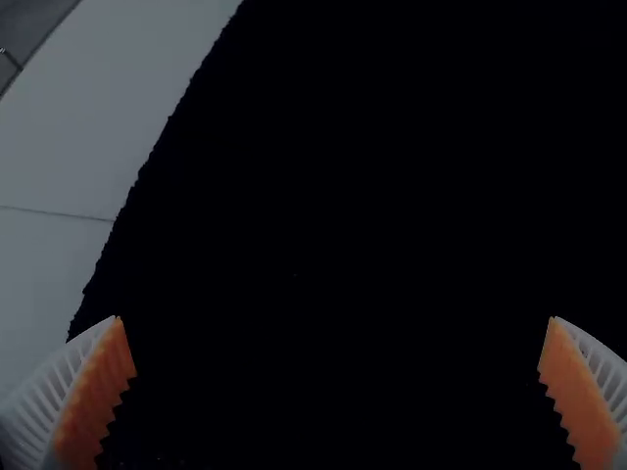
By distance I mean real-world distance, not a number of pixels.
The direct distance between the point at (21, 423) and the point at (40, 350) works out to 17 centimetres.
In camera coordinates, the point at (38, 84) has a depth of 36 centimetres.
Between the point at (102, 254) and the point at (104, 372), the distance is 14 centimetres.
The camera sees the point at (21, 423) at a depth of 9 centimetres.
